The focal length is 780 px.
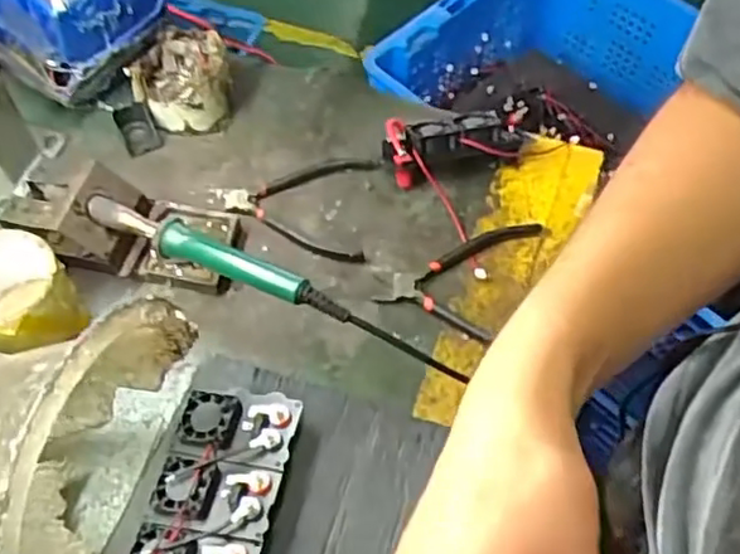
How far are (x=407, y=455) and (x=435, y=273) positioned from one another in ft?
0.530

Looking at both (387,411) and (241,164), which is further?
(241,164)

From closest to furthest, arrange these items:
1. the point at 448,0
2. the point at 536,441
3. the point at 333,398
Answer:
the point at 536,441, the point at 333,398, the point at 448,0

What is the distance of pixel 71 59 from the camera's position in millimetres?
684

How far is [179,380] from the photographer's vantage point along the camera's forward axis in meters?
0.613

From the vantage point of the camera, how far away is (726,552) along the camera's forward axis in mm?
355

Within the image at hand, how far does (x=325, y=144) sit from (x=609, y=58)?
61.5 cm

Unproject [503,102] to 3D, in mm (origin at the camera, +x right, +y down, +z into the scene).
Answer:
(183, -239, 1069)

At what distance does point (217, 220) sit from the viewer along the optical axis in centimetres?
67.8

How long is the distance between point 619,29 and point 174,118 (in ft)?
2.321

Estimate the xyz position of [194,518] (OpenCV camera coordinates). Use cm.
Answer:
(-12.0, 16.6, 53.6)

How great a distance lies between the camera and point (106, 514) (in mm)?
560

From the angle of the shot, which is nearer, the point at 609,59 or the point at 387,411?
the point at 387,411

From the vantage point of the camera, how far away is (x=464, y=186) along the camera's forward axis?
0.717 meters

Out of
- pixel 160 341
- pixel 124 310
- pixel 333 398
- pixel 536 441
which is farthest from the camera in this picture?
pixel 333 398

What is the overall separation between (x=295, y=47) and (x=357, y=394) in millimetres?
1330

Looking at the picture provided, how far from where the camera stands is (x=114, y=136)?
0.732 metres

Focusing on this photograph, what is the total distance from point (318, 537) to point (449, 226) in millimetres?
293

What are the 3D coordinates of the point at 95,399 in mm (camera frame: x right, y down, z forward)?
(-197, 88, 560)

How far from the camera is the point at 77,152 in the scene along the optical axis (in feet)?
2.385

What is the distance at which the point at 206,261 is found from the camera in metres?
0.581

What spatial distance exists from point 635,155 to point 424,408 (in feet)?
0.969

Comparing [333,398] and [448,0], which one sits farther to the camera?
[448,0]
